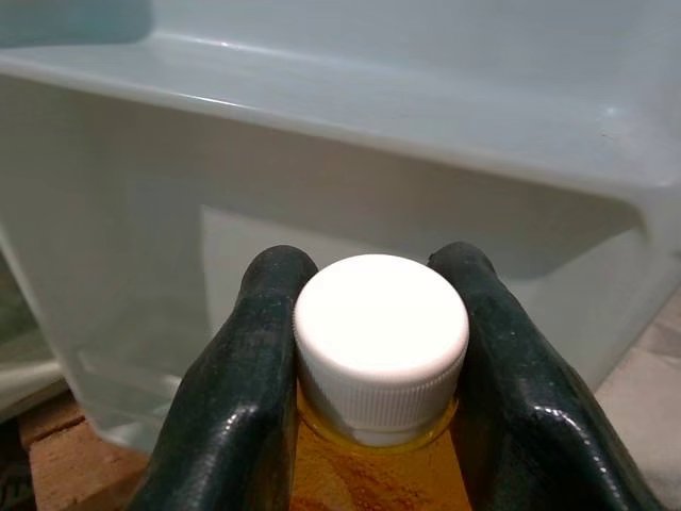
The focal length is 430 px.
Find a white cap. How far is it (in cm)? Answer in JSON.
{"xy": [381, 324], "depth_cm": 6.7}
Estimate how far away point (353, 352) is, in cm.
6.3
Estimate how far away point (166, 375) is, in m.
0.34
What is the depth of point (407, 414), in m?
0.07
